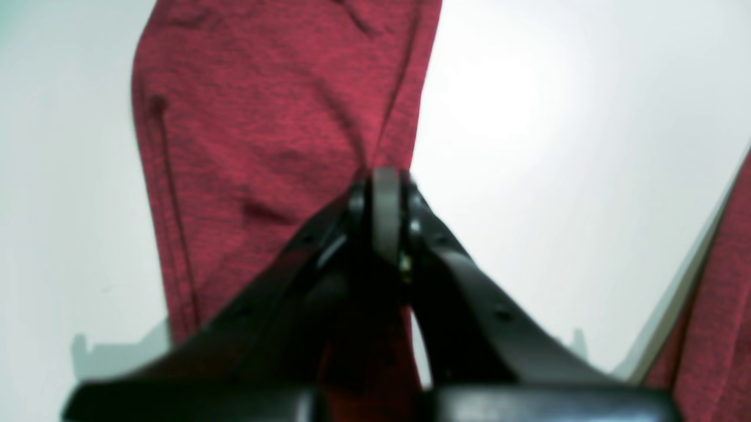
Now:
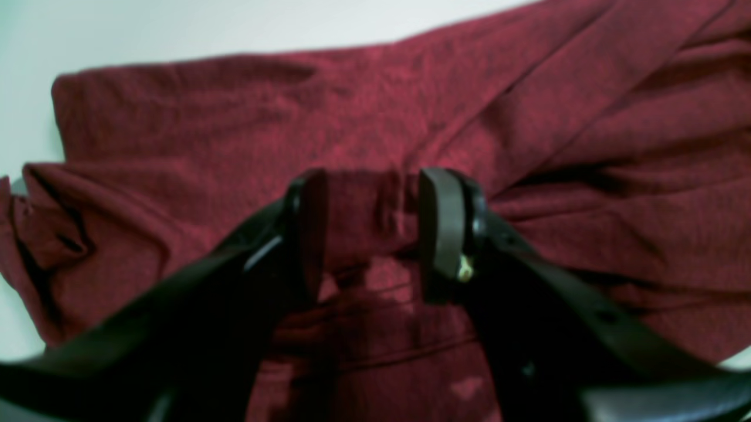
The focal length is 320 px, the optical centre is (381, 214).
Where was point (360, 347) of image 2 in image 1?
out of view
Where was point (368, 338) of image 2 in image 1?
out of view
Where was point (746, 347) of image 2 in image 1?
out of view
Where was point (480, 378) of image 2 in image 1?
out of view
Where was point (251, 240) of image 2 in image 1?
on the gripper
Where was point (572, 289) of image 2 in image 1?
on the gripper
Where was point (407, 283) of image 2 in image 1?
out of view
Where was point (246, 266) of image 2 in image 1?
on the gripper
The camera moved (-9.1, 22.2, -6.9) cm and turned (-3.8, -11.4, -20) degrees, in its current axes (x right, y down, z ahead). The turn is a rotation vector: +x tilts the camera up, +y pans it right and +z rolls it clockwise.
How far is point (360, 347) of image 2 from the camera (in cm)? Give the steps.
Match in image 1: out of view, so can't triangulate
Estimated depth ~ 13.8 cm
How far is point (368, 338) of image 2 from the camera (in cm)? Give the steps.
Match in image 1: out of view, so can't triangulate
Estimated depth ~ 13.8 cm
